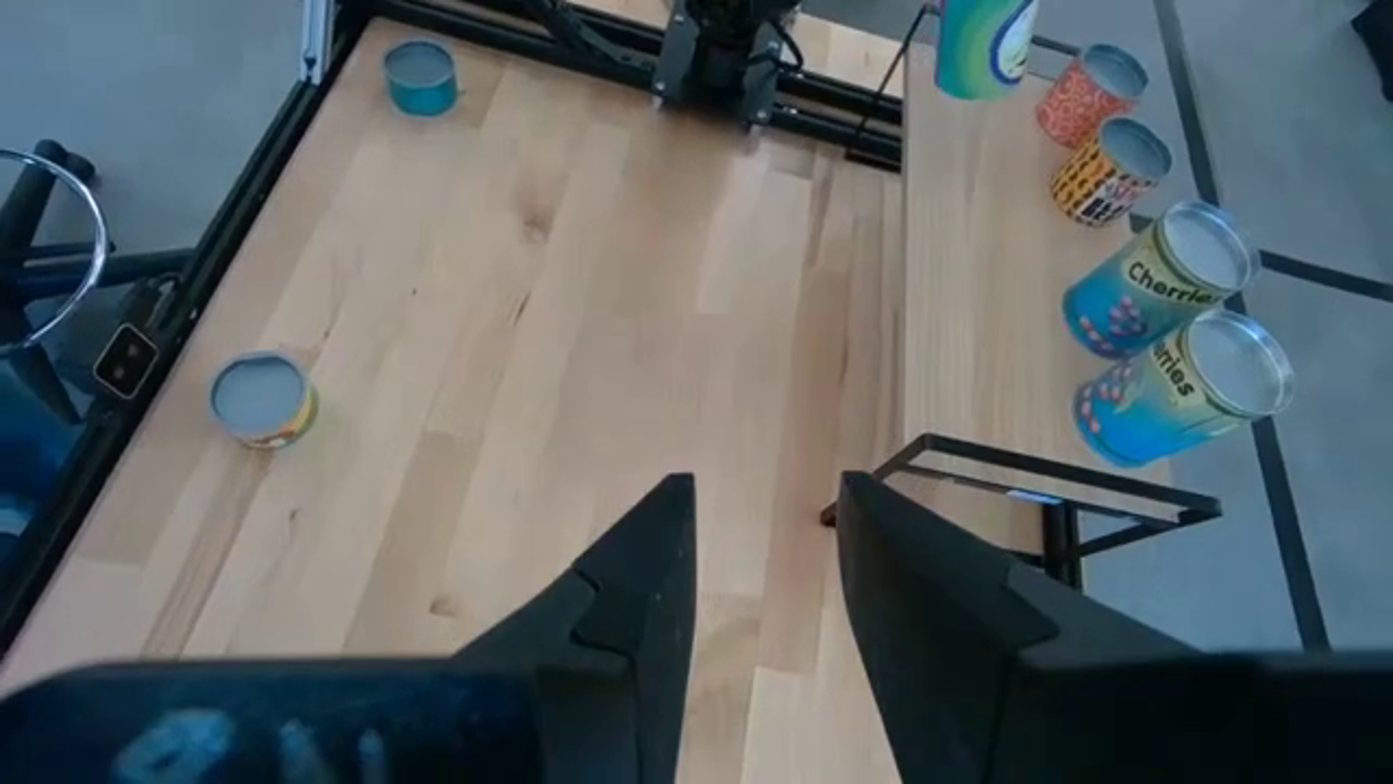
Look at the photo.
1. What gripper opening do I need for the red can at (x=1100, y=88) in centimeters? Answer in a sentence.
It's about 5.2 centimeters across.
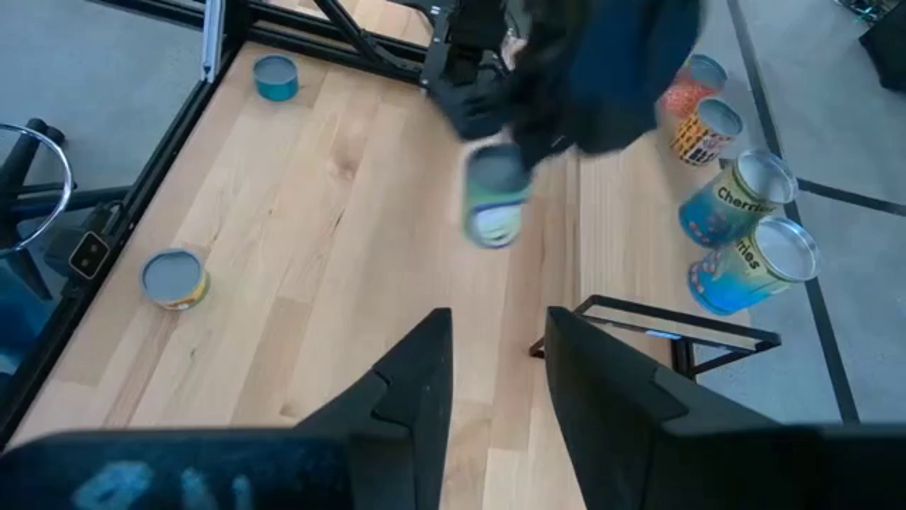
2. What gripper opening do I need for the blue can at (x=275, y=72) in centimeters? Answer in a sentence.
It's about 5.8 centimeters across.
